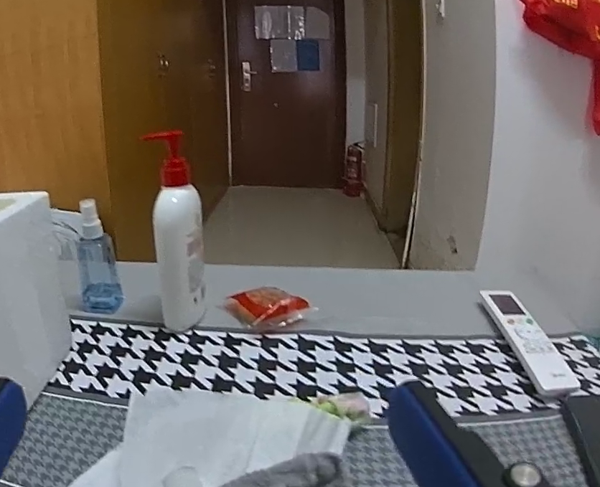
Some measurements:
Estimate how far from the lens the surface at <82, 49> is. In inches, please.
49.2 inches
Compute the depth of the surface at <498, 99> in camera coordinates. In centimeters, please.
120.7 centimeters
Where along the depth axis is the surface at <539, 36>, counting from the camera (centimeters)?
112.5 centimeters
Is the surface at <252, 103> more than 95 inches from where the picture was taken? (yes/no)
yes
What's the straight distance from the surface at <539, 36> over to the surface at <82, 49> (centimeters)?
149.3 centimeters
